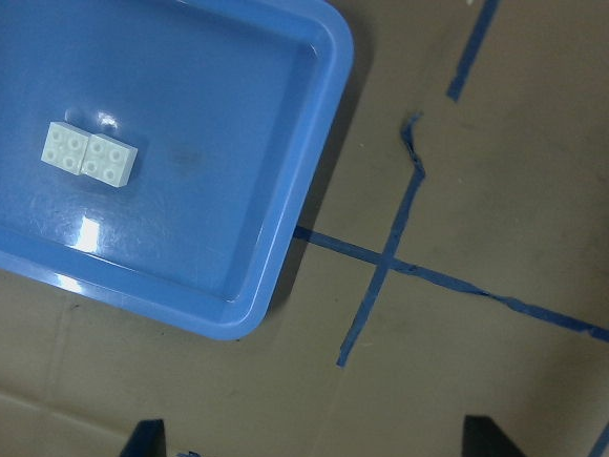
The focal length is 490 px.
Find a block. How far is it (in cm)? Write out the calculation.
Position in the image: (66, 142)
Edge pixels: (60, 167), (71, 125)
Apparent size = sqrt((71 - 60)^2 + (167 - 125)^2) = 43 px
True size ≈ 3.4 cm
Depth = focal length * true size / apparent size = 490 * 3.4 / 43 = 38.7 cm
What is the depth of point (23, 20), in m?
0.377
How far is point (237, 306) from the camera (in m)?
0.407
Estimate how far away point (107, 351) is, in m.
0.441
